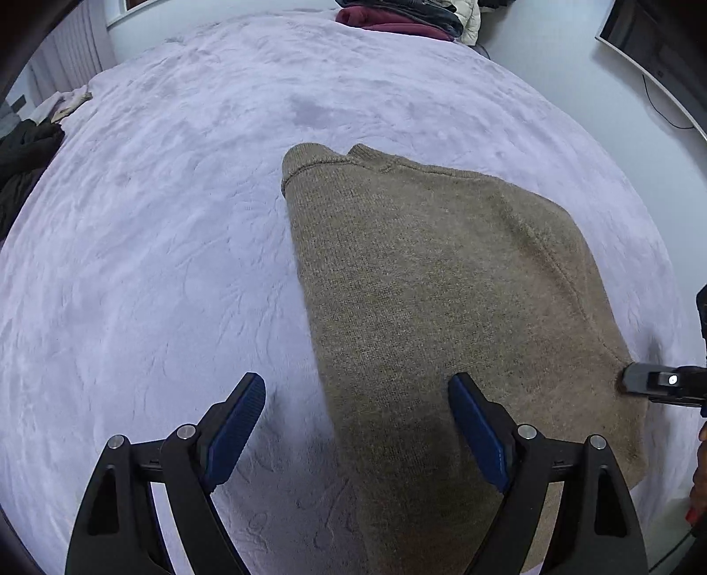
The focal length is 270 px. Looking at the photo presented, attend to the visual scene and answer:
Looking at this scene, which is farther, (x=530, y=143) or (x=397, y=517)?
(x=530, y=143)

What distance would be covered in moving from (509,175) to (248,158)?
24.3 cm

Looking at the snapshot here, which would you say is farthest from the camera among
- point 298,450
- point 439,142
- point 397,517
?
point 439,142

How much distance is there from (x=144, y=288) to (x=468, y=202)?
0.234 metres

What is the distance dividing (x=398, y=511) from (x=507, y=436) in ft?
0.206

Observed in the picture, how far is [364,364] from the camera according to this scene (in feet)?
0.385

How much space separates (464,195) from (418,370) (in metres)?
0.129

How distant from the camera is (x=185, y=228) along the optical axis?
0.166m

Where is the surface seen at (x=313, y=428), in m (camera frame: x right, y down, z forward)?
(-0.021, 0.062, 0.123)

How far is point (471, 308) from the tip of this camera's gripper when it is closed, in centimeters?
6.7

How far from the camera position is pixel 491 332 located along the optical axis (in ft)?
0.417

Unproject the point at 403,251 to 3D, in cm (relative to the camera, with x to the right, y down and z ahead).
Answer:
(2.5, -2.6, 13.9)

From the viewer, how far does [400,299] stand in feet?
0.422

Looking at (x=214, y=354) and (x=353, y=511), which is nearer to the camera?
(x=353, y=511)

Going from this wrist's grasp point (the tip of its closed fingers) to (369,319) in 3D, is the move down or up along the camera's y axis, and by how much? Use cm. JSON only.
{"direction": "up", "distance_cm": 2.7}

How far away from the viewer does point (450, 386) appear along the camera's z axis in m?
0.113

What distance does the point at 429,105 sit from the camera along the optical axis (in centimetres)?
24.8

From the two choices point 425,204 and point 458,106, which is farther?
point 458,106

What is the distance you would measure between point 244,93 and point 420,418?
1.234ft

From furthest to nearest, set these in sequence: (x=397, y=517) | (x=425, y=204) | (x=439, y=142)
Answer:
(x=439, y=142) > (x=425, y=204) > (x=397, y=517)

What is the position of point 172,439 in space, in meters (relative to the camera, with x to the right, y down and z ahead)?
(-0.057, 0.043, 0.063)

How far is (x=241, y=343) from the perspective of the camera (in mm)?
138

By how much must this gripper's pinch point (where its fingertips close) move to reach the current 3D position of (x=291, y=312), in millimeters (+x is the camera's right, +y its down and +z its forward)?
(-35, -29, 17)

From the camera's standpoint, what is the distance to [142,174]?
19.1 centimetres

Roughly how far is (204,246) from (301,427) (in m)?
0.131

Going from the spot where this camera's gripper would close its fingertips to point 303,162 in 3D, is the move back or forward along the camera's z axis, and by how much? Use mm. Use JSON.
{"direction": "forward", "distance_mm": 34}

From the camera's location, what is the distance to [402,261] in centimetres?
13.7
